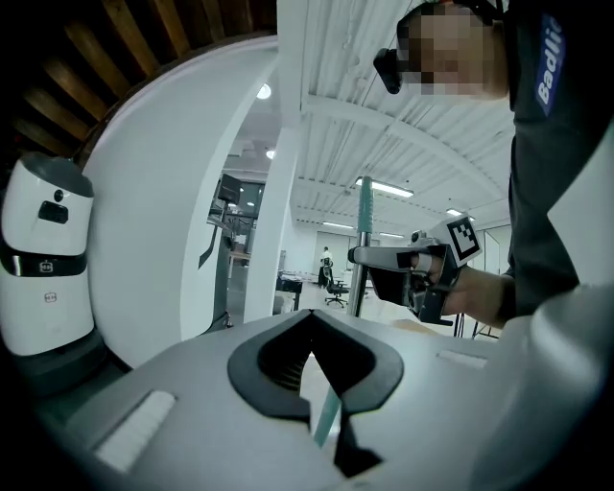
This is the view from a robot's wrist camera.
**the depth at the pole at x=363, y=222?**
The depth is 0.21 metres.

**How far off is point x=318, y=209 from whoever took this picture?**
Roughly 4.80 metres.

**Is the gap between the camera and point x=339, y=254 smaller than 2 metres? Answer yes or no.**
No

**Find the distance between point x=278, y=229 and the camera.**
Estimated at 1.32 metres.

